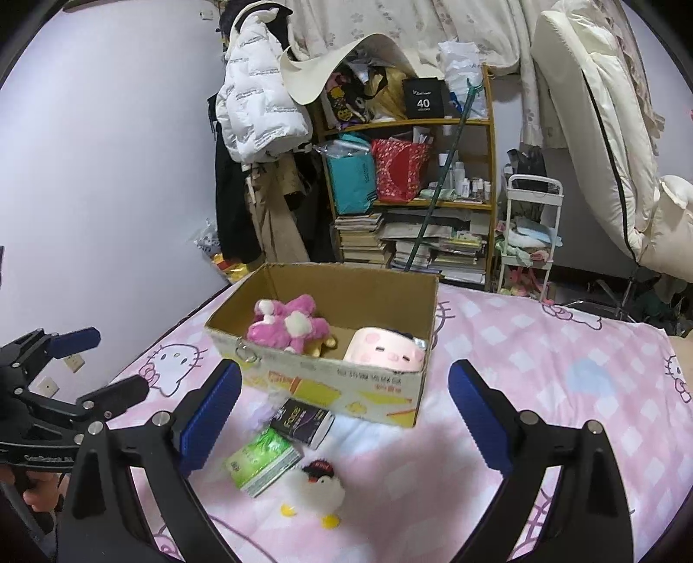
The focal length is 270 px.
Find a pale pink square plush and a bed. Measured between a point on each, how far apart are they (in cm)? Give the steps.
Pale pink square plush: at (386, 353), depth ≈ 23.5 cm
Bed: at (542, 360), depth ≈ 28.6 cm
Difference in the image plane ≈ 23.9 cm
Depth difference = 28.6 − 23.5 = 5.1 cm
Total distance = √(difference in the image plane² + depth difference²) = √(23.9² + 5.1²) = 24.4 cm
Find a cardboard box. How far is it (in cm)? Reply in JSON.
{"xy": [347, 381], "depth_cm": 23.5}
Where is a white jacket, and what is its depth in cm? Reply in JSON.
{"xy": [256, 113], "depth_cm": 70.0}
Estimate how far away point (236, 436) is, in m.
0.270
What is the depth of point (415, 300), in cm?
32.9
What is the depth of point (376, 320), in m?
0.373
